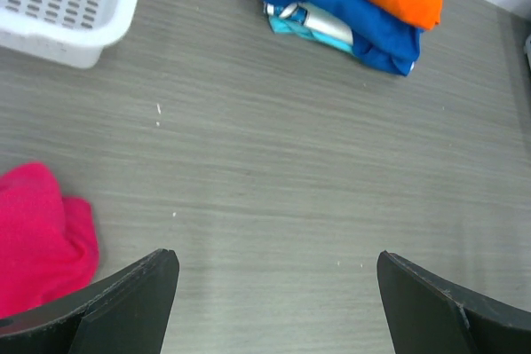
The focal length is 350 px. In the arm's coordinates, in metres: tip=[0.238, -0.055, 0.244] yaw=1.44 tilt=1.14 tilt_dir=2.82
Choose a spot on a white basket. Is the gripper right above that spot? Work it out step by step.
White basket: pixel (64, 31)
Spot straight below the gripper: (192, 280)
Offset right in the image ~ -0.120 m
Offset up in the image ~ 0.177 m
Image right, in the arm's axes = (cos(yaw), sin(yaw)) = (cos(1.44), sin(1.44)) = (0.130, 0.991)
Image up, in the arm's axes = (-sin(yaw), cos(yaw)) = (-0.991, 0.130)
Move = offset right * image right + offset up * image up = -0.120 * (0.130, 0.991) + 0.177 * (-0.991, 0.130) = (-0.191, -0.096) m
Target = tip + move = (0.238, -0.055) + (-0.191, -0.096) = (0.047, -0.151) m
Length of the move = sqrt((-0.191)**2 + (-0.096)**2) = 0.214 m
Lined up (within 0.02 m)? 0.214 >= 0.02, so no
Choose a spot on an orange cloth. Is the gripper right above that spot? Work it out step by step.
Orange cloth: pixel (421, 13)
Spot straight below the gripper: (192, 280)
Offset right in the image ~ 0.243 m
Offset up in the image ~ 0.324 m
Image right, in the arm's axes = (cos(yaw), sin(yaw)) = (cos(1.44), sin(1.44)) = (0.130, 0.991)
Image up, in the arm's axes = (-sin(yaw), cos(yaw)) = (-0.991, 0.130)
Move = offset right * image right + offset up * image up = 0.243 * (0.130, 0.991) + 0.324 * (-0.991, 0.130) = (-0.289, 0.283) m
Target = tip + move = (0.238, -0.055) + (-0.289, 0.283) = (-0.051, 0.228) m
Length of the move = sqrt((-0.289)**2 + 0.283**2) = 0.404 m
Lined up (within 0.02 m)? 0.404 >= 0.02, so no
